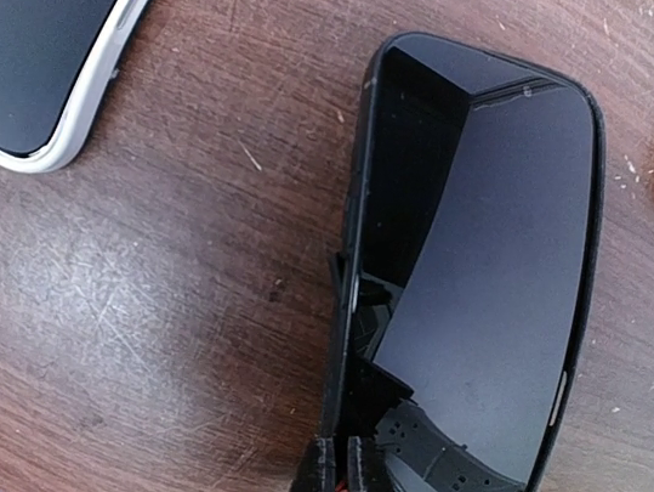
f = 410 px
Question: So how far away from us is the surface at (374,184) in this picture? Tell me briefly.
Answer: 3.5in, roughly.

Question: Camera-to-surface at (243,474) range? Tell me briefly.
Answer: Looks like 4.0in.

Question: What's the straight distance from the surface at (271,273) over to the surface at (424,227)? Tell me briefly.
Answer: Looks like 1.5in.

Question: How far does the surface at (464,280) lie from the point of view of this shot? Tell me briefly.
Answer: Roughly 3.7in from the viewpoint.

